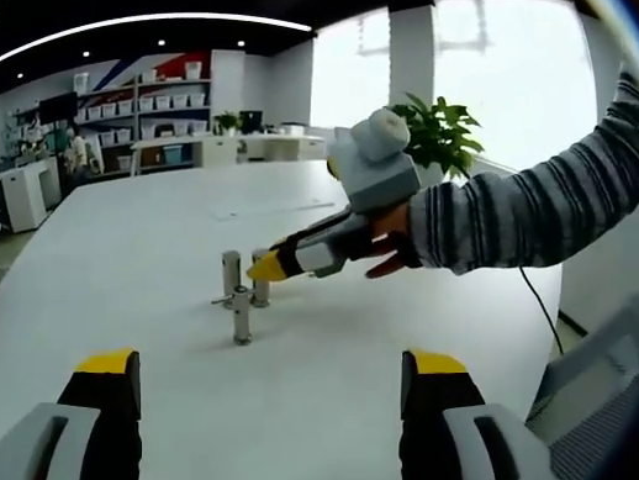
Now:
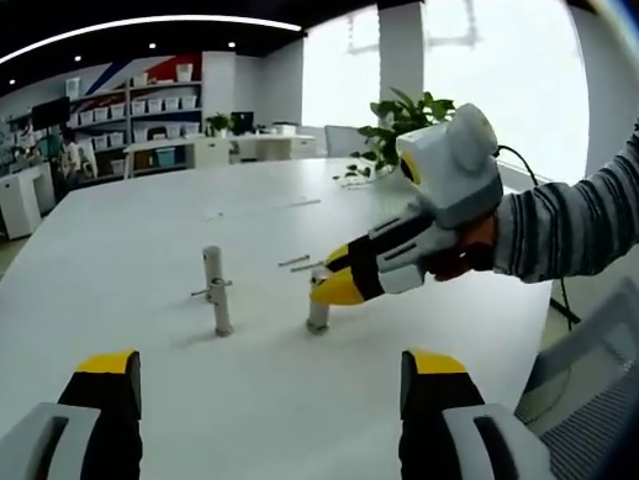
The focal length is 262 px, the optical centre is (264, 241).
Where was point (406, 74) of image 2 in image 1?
[416, 78]
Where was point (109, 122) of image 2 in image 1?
[116, 118]
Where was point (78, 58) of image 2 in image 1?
[86, 54]
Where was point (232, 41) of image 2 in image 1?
[241, 40]
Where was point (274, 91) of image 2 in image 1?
[283, 91]
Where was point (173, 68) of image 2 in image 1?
[182, 65]
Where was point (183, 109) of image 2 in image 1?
[191, 106]
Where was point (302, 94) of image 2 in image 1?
[311, 95]
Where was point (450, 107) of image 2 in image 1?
[463, 113]
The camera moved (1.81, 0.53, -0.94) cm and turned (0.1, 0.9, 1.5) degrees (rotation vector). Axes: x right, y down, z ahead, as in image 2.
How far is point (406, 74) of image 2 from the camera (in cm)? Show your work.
Same point in image 1: (416, 78)
Lens distortion: too large to triangulate
Estimated depth ≈ 209.6 cm
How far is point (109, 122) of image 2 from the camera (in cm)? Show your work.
Same point in image 1: (116, 118)
Lens distortion: too large to triangulate
Estimated depth ≈ 401.2 cm
